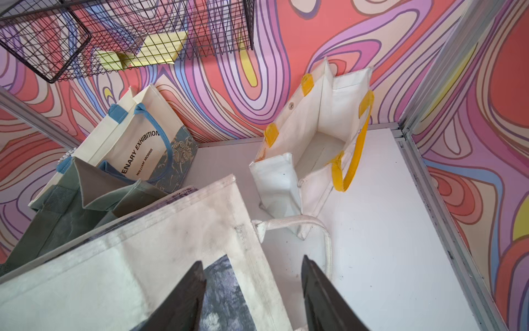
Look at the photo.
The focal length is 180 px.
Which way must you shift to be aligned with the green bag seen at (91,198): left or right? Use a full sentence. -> To line up with the green bag seen at (91,198), the gripper must shift left.
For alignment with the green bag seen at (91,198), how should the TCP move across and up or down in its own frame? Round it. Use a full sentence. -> The sideways and vertical offset from the gripper's axis to the green bag seen at (91,198) is 11 inches left and 4 inches down.
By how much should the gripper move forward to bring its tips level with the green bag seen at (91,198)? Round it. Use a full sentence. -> The axial distance from the jaws to the green bag seen at (91,198) is 7 inches.
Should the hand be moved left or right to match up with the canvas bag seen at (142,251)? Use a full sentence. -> Relative to the end effector, the canvas bag seen at (142,251) falls on the left.
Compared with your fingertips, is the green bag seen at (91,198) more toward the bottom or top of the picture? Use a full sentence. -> The green bag seen at (91,198) is closer to the top edge than the fingertips.
